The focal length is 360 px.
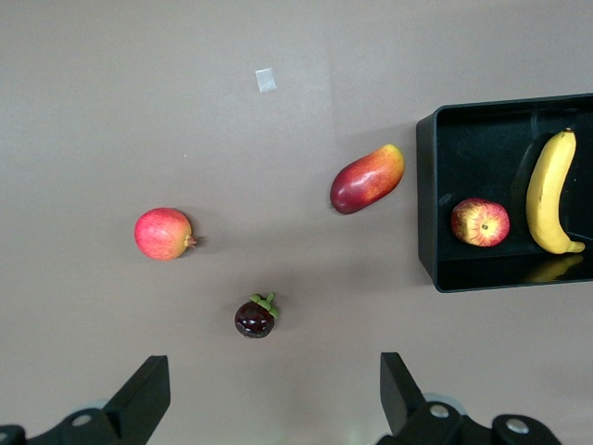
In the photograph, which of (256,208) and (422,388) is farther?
(422,388)

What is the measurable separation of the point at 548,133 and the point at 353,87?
0.30 meters

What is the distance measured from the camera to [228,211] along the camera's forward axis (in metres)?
0.55

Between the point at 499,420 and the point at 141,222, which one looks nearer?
the point at 499,420

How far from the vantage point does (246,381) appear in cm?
61.9

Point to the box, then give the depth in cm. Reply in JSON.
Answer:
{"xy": [426, 205], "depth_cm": 50.1}

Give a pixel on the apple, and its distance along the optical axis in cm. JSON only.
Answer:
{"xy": [481, 222], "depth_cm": 49.2}

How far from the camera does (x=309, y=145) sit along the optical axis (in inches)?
20.95

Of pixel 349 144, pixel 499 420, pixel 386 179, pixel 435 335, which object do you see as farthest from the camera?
pixel 435 335

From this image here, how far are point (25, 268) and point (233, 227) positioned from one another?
0.35 metres

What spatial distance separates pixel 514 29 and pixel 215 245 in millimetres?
534

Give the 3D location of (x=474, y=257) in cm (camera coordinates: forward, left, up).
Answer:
(57.0, -28.0, -4.9)

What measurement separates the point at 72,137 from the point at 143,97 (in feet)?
0.41

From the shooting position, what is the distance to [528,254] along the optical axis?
56.7 cm

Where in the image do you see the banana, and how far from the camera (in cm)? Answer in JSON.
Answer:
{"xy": [548, 191], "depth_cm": 51.1}

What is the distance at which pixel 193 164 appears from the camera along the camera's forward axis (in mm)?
539

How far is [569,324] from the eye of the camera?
594 mm

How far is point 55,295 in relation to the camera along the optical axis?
1.922 ft

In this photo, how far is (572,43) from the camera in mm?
501

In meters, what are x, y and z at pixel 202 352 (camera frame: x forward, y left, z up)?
(0.607, 0.164, -0.214)
